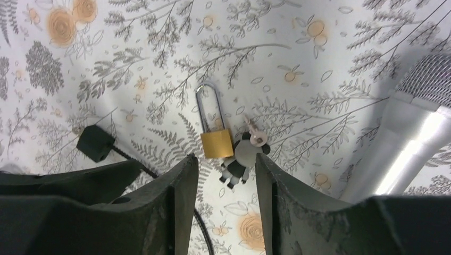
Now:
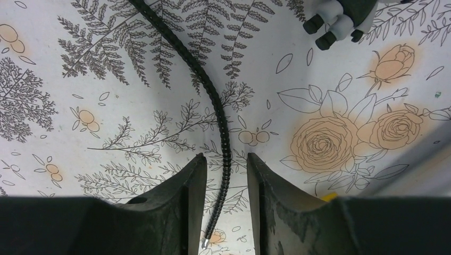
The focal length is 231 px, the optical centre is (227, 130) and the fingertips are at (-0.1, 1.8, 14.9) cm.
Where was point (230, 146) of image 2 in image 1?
[210, 237]
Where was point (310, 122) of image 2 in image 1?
[246, 220]
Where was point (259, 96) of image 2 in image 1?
[216, 209]
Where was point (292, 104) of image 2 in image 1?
[233, 212]
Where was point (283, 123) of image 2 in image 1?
[232, 221]
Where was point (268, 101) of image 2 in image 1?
[221, 211]
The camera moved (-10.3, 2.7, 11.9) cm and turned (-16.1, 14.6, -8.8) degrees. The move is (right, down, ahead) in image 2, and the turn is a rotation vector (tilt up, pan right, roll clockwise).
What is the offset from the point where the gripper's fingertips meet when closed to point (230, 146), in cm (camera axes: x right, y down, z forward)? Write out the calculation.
In image 1: (210, 237)
Lens distortion: small
Corrected for the turn = (210, 237) rotated by (16.1, -14.6, 8.8) degrees = (141, 161)
Disparity in x = 141 − 230 = -89 px
Pixels from centre = 141 − 227 = -86 px
Depth = (focal length × move right − pixels from centre × move ahead) / disparity = (231 × (-10.3) − (-86) × 11.9) / (-89) = (-2379.3 − (-1023.4)) / (-89) = -1355.9 / (-89) = 15.2 cm
Right of the camera = (x − centre x) × depth / focal length = (230 − 227) × 15.2 / 231 = 0.2 cm
Down from the camera = (y − centre y) × depth / focal length = (146 − 130) × 15.2 / 231 = 1.1 cm
From the fingertips = (right, down, depth) − fingertips = (0.2, 1.1, 15.2) − (-0.1, 1.8, 14.9) = (0.3, -0.7, 0.3) cm
If I closed now, would that point be between the fingertips? maybe
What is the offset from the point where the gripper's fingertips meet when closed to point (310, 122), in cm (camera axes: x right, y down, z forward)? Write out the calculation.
In image 1: (246, 220)
Lens distortion: small
Corrected for the turn = (246, 220) rotated by (16.1, -14.6, 8.8) degrees = (179, 149)
Disparity in x = 179 − 310 = -131 px
Pixels from centre = 179 − 227 = -48 px
Depth = (focal length × move right − pixels from centre × move ahead) / disparity = (231 × (-10.3) − (-48) × 11.9) / (-131) = (-2379.3 − (-571.2)) / (-131) = -1808.1 / (-131) = 13.8 cm
Right of the camera = (x − centre x) × depth / focal length = (310 − 227) × 13.8 / 231 = 5.0 cm
Down from the camera = (y − centre y) × depth / focal length = (122 − 130) × 13.8 / 231 = -0.5 cm
From the fingertips = (right, down, depth) − fingertips = (5.0, -0.5, 13.8) − (-0.1, 1.8, 14.9) = (5.1, -2.3, -1.1) cm
If I closed now, would that point be between the fingertips? no
